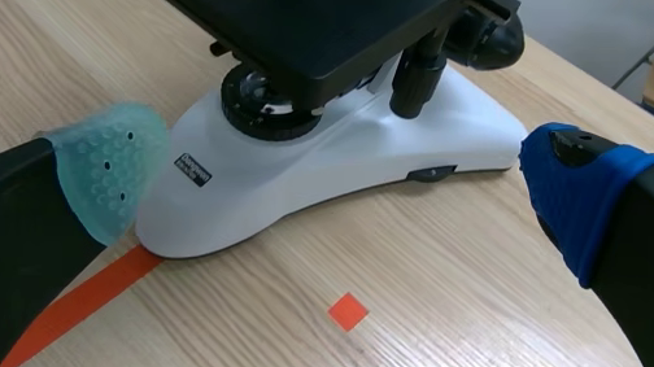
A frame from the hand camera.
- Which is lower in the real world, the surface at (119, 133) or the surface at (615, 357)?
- the surface at (615, 357)
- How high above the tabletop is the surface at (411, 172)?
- about 23 mm
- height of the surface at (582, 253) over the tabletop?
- about 236 mm
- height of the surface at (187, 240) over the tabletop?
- about 28 mm
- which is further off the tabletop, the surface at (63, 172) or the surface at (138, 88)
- the surface at (63, 172)
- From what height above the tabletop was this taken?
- about 314 mm
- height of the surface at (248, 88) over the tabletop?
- about 90 mm
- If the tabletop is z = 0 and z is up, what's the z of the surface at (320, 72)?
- about 185 mm
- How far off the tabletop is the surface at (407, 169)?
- about 28 mm
